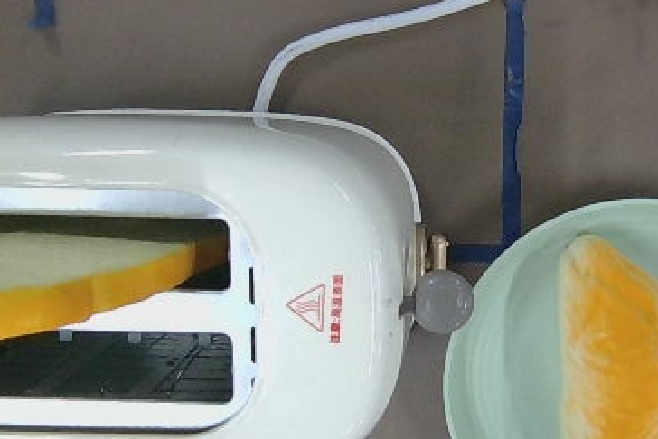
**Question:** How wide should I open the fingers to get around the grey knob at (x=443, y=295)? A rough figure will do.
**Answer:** The estimated width of the grey knob at (x=443, y=295) is 22 mm.

